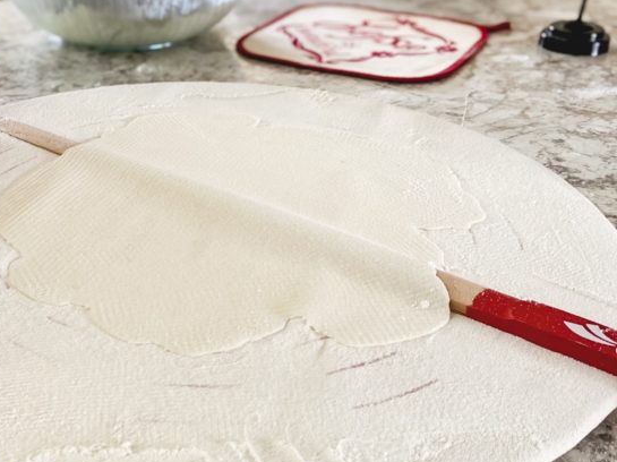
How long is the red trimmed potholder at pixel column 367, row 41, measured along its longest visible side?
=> 0.248 m.
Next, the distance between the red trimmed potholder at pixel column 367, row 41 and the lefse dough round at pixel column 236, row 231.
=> 0.406 m.
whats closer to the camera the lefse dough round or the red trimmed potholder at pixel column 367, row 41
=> The lefse dough round.
